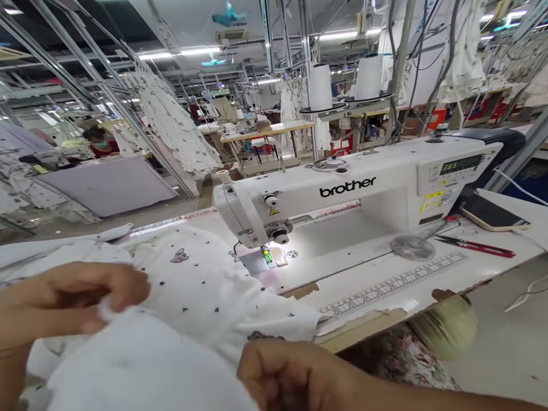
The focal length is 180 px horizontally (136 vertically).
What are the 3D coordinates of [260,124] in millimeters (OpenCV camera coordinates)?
(-152, -1221, 2033)

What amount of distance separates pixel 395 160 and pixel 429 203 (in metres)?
0.17

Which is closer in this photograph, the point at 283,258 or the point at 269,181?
the point at 269,181

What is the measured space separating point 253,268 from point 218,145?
3553 mm

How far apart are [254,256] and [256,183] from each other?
0.23 metres

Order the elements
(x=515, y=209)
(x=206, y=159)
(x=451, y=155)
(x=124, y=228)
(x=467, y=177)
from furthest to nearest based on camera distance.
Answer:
(x=206, y=159)
(x=124, y=228)
(x=515, y=209)
(x=467, y=177)
(x=451, y=155)

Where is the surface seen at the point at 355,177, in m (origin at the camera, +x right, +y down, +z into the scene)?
(0.117, -0.054, 0.244)

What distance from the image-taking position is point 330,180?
23.9 cm

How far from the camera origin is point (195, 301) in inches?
12.60

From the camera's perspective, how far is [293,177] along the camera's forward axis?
25.9cm

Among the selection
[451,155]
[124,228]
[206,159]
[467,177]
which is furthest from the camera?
[206,159]

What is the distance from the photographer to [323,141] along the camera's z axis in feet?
8.24

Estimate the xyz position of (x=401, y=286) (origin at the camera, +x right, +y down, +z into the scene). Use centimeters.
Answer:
(20.3, 17.1, 26.8)

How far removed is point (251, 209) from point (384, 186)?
20.9 cm

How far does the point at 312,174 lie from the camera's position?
0.829 ft

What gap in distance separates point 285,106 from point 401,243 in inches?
112.30

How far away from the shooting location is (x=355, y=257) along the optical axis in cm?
33.3

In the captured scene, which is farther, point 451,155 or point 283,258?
point 283,258

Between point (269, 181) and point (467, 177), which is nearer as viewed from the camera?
point (269, 181)

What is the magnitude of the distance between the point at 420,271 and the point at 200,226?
514 millimetres

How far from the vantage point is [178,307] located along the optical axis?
0.32 meters

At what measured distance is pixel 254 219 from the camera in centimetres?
24.5

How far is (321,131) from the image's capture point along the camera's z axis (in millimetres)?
2370
